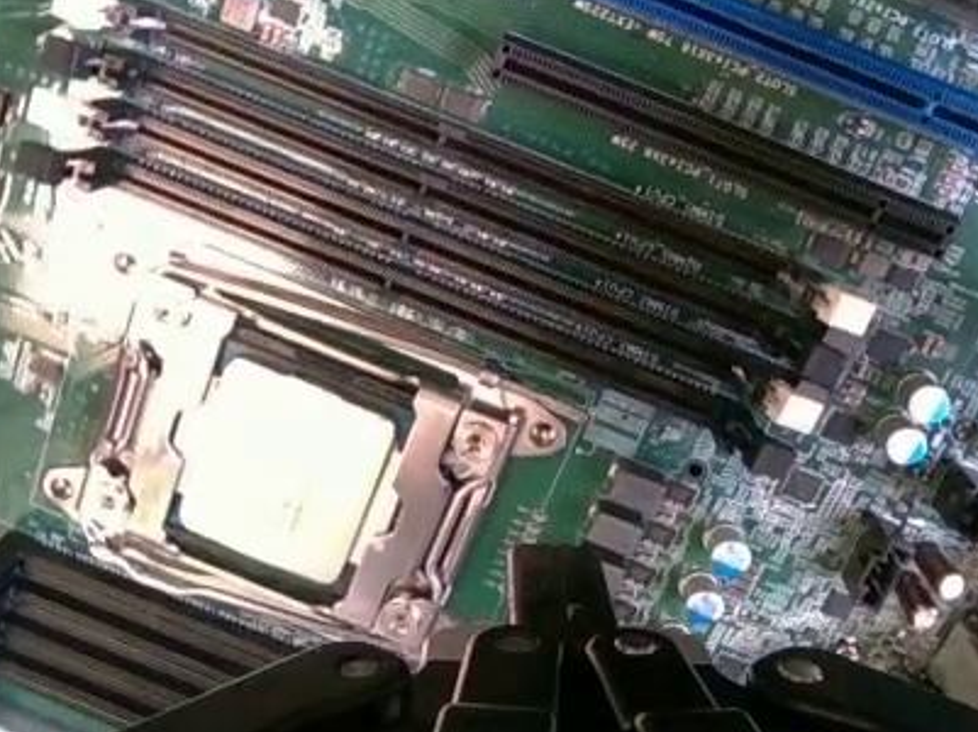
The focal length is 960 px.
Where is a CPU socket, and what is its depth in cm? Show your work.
Pixel: (296, 467)
Endpoints: (112, 391), (470, 540)
Size in the image = √((470 - 112)² + (540 - 391)²) = 388 px
True size ≈ 8.2 cm
Distance = focal length · true size / size in the image = 960 · 8.2 / 388 = 20.3 cm
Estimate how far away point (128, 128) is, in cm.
18.6
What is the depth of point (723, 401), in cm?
18.9
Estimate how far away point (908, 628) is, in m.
0.204
